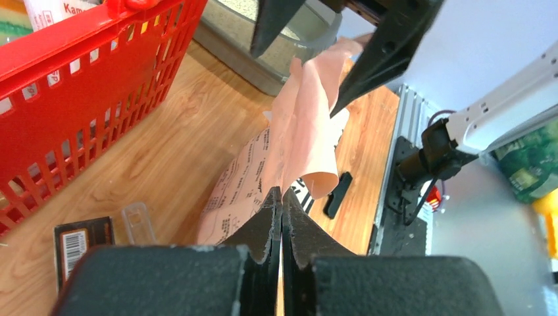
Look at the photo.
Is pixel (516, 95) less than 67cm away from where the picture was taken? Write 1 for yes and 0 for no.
1
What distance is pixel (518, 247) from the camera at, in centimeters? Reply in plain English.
I'd estimate 66.6cm.
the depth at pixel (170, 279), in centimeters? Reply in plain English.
It's roughly 3.2cm from the lens.
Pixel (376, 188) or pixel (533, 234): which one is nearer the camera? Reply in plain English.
pixel (376, 188)
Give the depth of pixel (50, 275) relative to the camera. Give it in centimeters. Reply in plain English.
It's 28.0cm away.
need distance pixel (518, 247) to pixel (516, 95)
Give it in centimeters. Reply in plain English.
Roughly 47.8cm in a straight line.
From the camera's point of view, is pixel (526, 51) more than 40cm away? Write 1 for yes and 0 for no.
1
